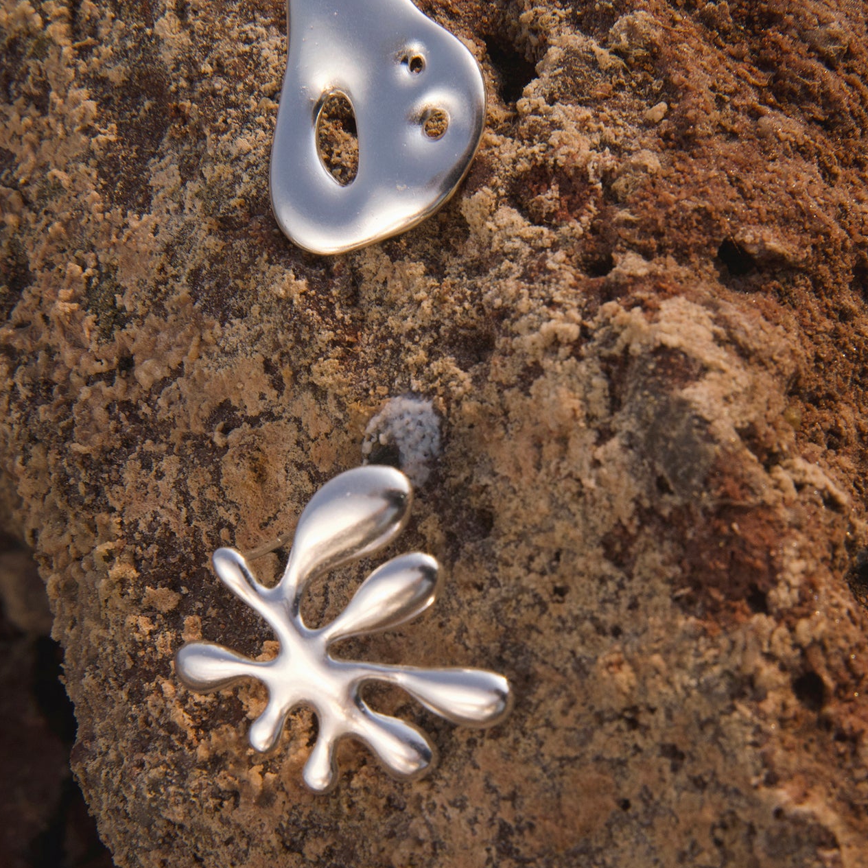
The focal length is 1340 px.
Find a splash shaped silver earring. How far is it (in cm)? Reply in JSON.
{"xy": [368, 611], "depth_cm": 15.2}
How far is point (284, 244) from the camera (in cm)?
17.2
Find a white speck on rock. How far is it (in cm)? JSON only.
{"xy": [407, 435], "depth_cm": 15.9}
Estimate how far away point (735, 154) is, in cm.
16.3
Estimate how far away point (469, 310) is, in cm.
16.0
